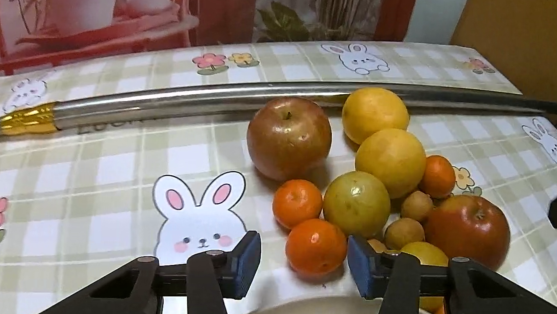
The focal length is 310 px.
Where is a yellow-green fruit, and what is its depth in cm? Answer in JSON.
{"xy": [355, 203], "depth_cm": 19.9}
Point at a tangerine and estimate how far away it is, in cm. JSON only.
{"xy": [316, 248], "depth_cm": 18.4}
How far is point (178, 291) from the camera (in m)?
0.09
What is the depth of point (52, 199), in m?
0.20
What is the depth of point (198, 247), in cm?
20.2
